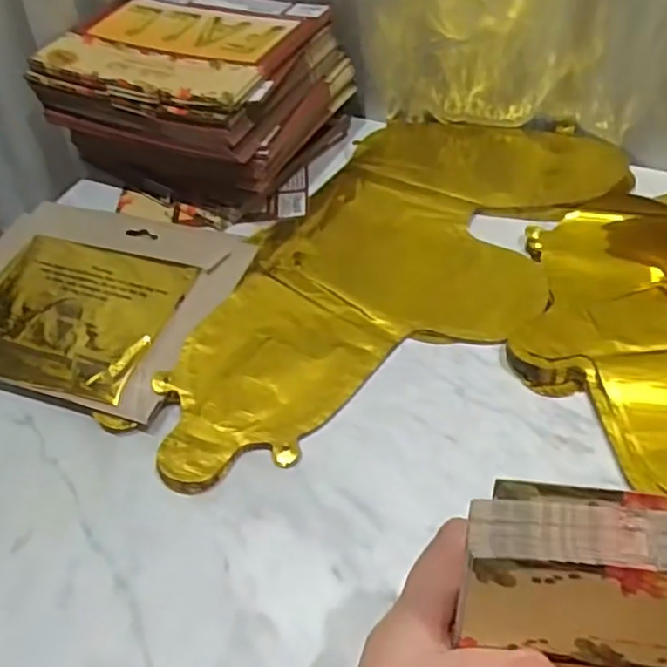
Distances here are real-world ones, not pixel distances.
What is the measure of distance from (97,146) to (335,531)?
0.406 meters

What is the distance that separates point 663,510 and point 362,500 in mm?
206

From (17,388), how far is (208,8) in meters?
0.365

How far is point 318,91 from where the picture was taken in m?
0.545

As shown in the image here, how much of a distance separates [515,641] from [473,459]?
18.0 centimetres

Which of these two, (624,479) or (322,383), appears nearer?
(624,479)

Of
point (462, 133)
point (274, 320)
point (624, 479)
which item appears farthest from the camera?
point (462, 133)

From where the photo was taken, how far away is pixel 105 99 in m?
0.498

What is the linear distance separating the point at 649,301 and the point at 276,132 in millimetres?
294

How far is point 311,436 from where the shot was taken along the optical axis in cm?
39.4

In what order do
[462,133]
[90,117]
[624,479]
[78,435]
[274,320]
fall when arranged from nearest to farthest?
[624,479]
[78,435]
[274,320]
[90,117]
[462,133]

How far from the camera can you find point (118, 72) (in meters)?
0.506

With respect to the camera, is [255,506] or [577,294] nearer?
[255,506]

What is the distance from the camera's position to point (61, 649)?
32.3 cm

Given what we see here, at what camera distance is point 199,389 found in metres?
0.413

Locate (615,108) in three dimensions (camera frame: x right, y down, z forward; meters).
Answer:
(0.235, -0.188, 0.548)

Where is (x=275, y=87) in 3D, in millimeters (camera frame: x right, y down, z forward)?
(-43, -185, 496)

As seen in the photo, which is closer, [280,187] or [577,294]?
[577,294]

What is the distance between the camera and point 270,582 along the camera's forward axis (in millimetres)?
343

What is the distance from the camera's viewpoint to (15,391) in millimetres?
420

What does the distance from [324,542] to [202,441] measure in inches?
3.65

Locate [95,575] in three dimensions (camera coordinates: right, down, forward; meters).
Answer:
(-0.124, 0.126, 0.349)

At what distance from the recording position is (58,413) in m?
0.415
